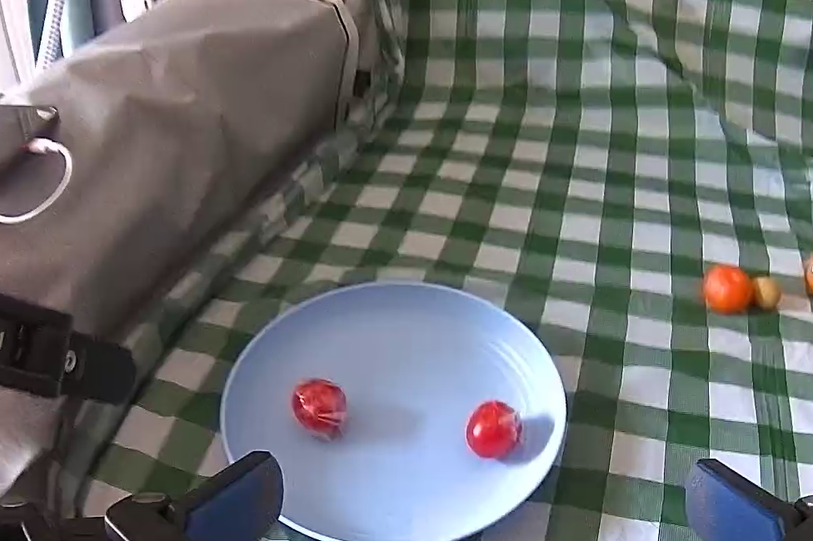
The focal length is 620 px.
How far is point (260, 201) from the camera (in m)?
0.49
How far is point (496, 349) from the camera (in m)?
0.39
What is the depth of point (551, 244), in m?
0.50
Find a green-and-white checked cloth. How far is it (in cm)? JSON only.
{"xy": [683, 21], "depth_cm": 59.7}
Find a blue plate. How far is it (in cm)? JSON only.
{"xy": [415, 354], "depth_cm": 39.1}
